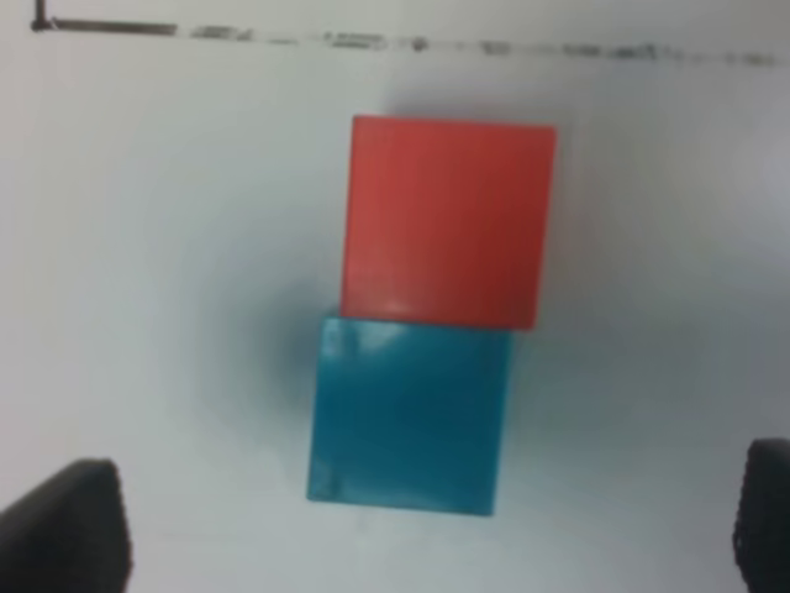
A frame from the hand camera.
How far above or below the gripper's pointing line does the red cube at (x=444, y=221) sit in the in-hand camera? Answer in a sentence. The TCP, moving up or down in the tool frame to center on the red cube at (x=444, y=221), needs to go 28 mm up.
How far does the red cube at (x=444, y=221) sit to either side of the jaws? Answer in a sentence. Relative to the jaws, the side-to-side position of the red cube at (x=444, y=221) is 7 mm to the right.
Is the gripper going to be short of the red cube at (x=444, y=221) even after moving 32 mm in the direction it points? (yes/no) Yes
